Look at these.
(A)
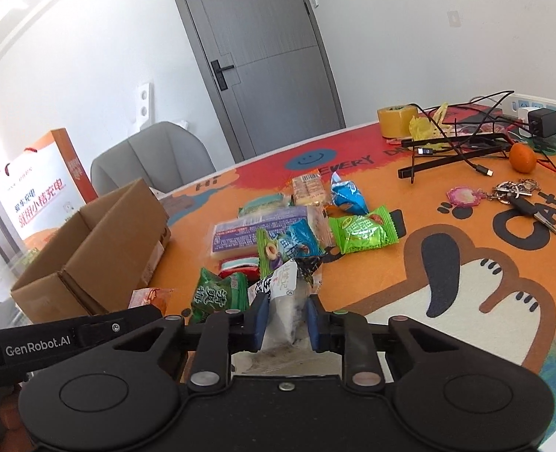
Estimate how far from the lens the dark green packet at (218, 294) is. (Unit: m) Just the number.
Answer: 0.21
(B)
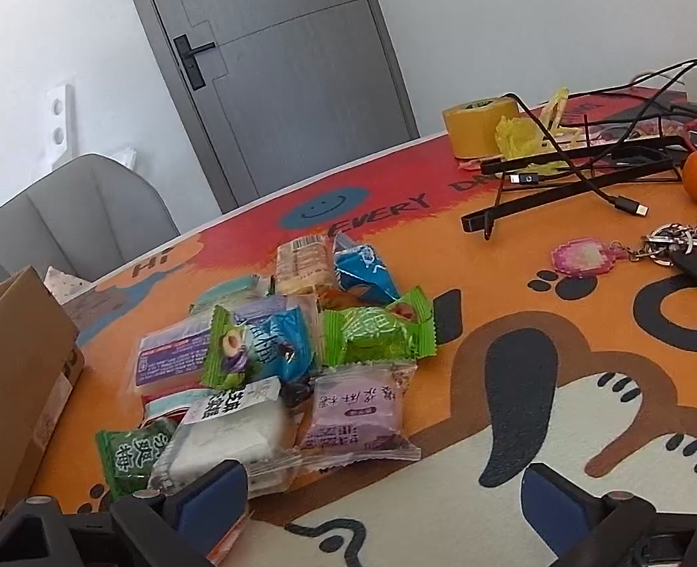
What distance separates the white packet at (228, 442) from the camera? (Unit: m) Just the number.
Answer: 0.19
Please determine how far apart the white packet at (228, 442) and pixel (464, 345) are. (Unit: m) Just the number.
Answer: 0.12
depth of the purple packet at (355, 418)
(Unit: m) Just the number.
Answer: 0.19
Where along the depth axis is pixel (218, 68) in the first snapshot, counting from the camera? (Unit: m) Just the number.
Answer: 1.64
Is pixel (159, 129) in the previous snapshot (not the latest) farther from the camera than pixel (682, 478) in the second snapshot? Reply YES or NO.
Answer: YES
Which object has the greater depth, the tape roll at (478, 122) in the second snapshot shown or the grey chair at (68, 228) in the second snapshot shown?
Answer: grey chair
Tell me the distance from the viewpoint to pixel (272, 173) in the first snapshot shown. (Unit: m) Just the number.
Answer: 0.48
